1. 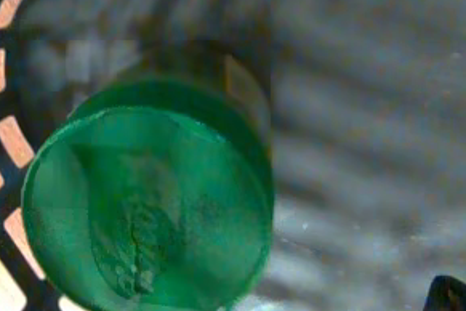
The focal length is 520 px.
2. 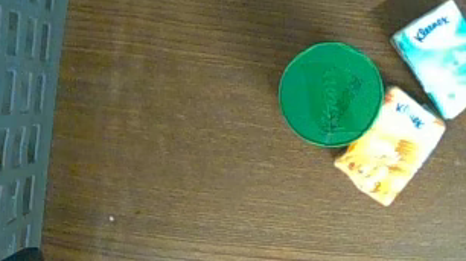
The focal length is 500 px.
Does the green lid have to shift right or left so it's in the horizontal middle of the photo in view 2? Left
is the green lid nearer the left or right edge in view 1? Left
